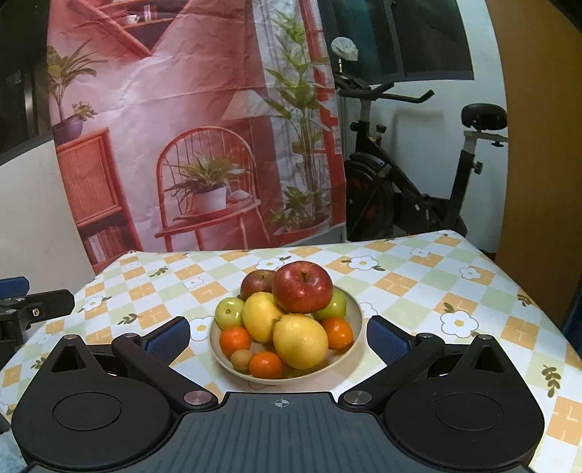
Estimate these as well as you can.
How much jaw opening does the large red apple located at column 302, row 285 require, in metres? Somewhere near 0.067 m.
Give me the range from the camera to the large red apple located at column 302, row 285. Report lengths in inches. 11.2 in or so.
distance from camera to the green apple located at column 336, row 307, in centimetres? 32.0 cm from the camera.
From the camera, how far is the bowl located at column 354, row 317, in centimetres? Maybe 32.8 cm.
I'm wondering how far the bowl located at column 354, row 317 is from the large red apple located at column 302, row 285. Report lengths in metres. Straight line: 0.096 m.
